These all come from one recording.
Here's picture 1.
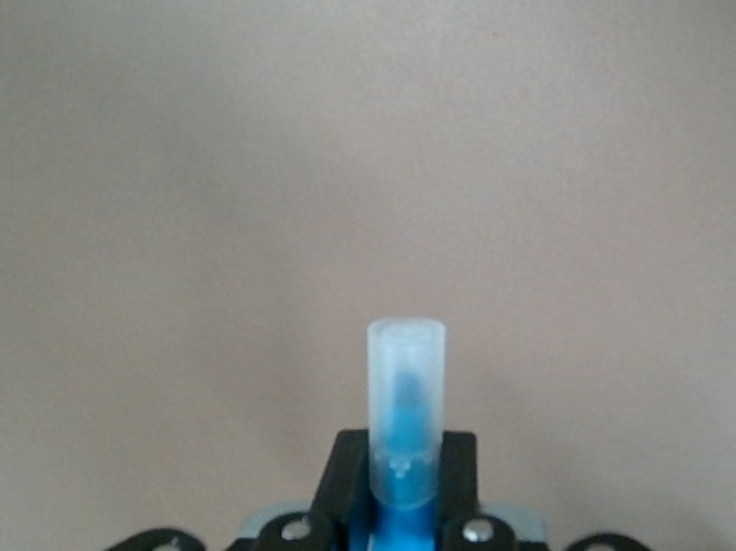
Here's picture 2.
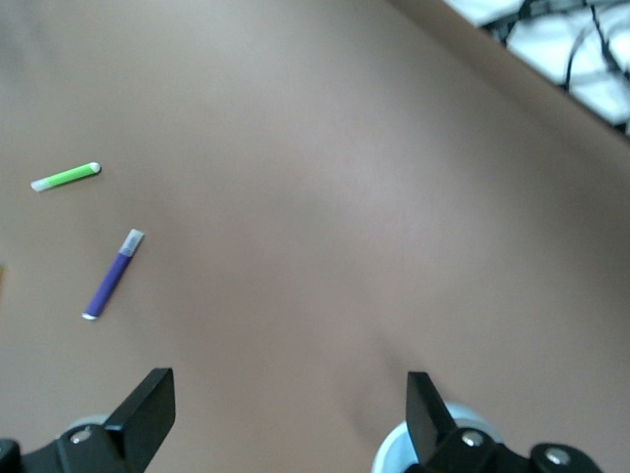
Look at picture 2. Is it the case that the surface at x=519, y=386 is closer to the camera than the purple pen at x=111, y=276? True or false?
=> true
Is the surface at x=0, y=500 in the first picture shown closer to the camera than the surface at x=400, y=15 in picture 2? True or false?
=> true
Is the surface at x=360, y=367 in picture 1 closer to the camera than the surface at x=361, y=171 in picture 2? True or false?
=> true
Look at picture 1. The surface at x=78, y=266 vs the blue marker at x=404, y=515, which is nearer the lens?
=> the blue marker at x=404, y=515
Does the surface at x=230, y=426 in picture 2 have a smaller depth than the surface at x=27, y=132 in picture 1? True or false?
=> false
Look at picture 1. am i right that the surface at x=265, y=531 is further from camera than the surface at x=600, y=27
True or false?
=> false
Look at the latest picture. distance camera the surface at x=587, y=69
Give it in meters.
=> about 0.385 metres
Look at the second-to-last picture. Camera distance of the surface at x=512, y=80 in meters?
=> about 0.297 metres
